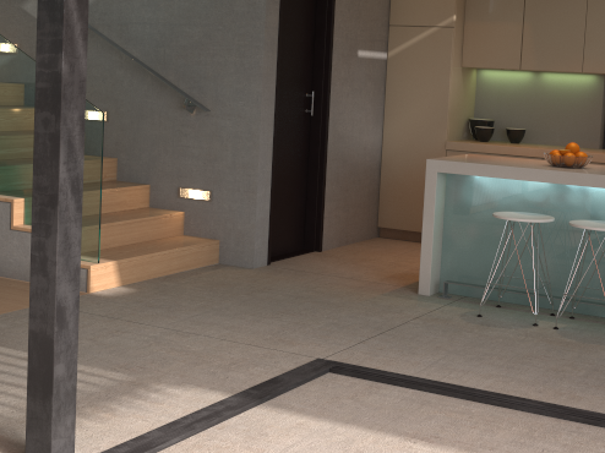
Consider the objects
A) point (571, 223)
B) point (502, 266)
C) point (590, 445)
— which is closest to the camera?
point (590, 445)

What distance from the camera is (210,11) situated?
25.5 ft

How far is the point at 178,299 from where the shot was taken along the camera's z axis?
6669 millimetres

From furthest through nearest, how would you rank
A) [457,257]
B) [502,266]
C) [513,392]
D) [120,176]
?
1. [120,176]
2. [457,257]
3. [502,266]
4. [513,392]

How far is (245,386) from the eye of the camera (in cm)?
494

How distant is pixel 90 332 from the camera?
5.76 meters

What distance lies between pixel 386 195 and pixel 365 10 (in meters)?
1.64

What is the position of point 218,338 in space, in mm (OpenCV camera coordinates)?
(-443, 590, 5765)

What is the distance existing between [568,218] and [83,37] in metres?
3.98

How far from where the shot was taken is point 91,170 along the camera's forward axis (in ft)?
22.1

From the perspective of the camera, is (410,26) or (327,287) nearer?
(327,287)

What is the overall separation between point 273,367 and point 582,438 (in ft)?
4.96

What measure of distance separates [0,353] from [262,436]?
1617mm

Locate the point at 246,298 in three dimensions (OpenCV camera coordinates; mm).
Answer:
(-347, 445, 6801)

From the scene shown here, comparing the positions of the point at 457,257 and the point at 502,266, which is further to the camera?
the point at 457,257

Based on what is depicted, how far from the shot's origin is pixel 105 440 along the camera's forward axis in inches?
164

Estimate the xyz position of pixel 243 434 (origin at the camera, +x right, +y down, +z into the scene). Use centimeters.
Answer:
(-24, 82, 436)

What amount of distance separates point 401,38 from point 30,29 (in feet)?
10.2

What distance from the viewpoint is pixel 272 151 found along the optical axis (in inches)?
308

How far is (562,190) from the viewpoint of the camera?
6.79 meters

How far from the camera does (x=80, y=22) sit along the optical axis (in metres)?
3.68

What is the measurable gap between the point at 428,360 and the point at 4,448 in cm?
230

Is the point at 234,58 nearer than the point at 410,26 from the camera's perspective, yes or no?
Yes
